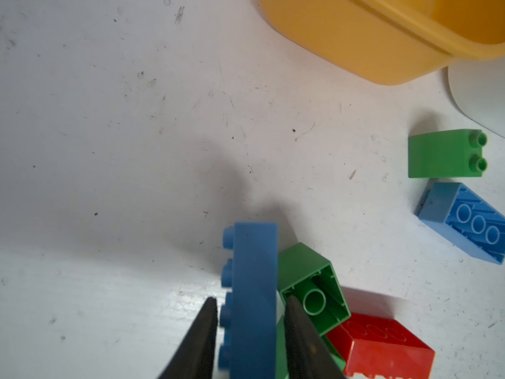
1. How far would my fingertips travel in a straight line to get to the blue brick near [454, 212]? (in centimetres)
16.6 cm
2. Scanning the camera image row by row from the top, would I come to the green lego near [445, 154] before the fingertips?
yes
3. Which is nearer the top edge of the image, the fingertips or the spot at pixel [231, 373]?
the fingertips
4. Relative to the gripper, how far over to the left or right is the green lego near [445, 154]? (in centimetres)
14.3 cm right
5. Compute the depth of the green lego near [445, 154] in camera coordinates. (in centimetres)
15.3 cm
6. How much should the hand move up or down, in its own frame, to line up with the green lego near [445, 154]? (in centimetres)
3.7 cm up
